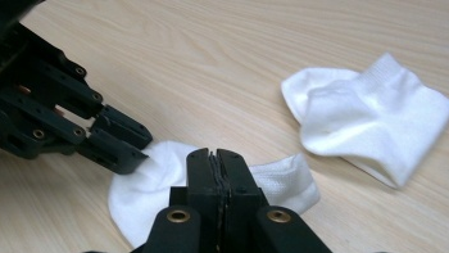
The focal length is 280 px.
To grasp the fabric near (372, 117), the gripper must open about 0.10 m.
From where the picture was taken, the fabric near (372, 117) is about 0.18 m away.
